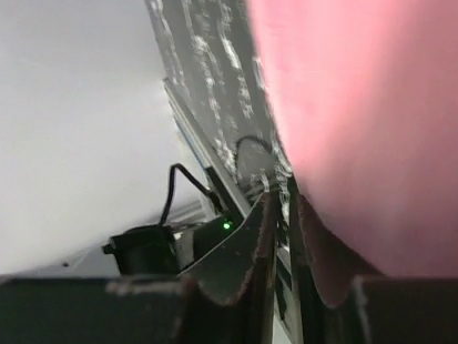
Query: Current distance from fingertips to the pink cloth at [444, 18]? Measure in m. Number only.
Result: 0.077
